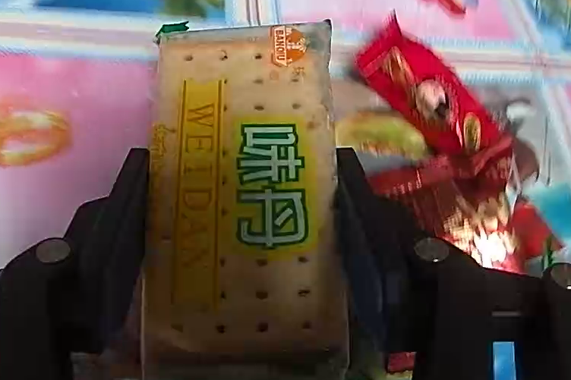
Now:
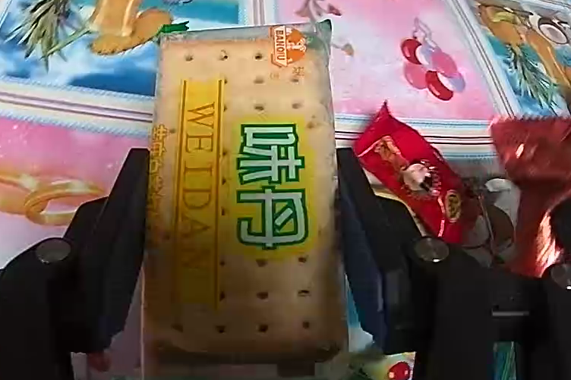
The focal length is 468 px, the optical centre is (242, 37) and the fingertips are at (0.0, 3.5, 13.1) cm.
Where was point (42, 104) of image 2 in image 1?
[4, 29]
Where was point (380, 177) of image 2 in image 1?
[390, 101]
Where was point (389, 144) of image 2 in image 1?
[398, 59]
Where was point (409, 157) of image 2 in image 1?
[421, 75]
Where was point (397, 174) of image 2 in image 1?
[408, 98]
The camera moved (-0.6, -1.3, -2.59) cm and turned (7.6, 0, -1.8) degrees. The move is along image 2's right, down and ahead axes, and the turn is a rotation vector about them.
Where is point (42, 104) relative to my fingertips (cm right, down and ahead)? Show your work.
Match in image 1: (4, 29)
Lens distortion: too large to triangulate
Depth ≈ 19.0 cm
Right of the camera ≈ -8.7 cm
Down from the camera ≈ 2.9 cm
From the fingertips = (right, down, depth) − fingertips = (-8.7, 2.9, 19.0) − (0.0, 3.5, 13.1) = (-8.7, -0.6, 5.9) cm
Between the fingers? no
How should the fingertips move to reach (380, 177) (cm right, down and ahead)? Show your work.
Match in image 1: (390, 101)
Lens distortion: too large to triangulate
Depth ≈ 17.3 cm
Right of the camera ≈ 5.5 cm
Down from the camera ≈ 5.5 cm
From the fingertips = (right, down, depth) − fingertips = (5.5, 5.5, 17.3) − (0.0, 3.5, 13.1) = (5.5, 2.0, 4.2) cm
Between the fingers? no
